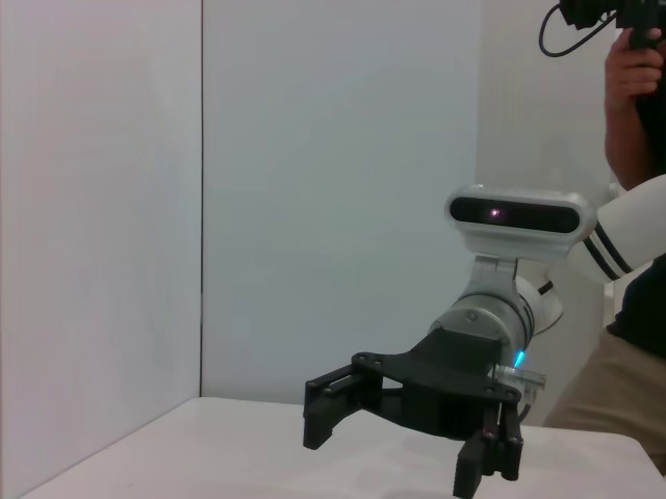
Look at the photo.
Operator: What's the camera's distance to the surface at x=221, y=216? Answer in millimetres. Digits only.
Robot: 872
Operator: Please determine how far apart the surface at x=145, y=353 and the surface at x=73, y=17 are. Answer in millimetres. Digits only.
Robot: 378
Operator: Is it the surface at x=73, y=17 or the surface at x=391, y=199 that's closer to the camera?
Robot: surface at x=73, y=17
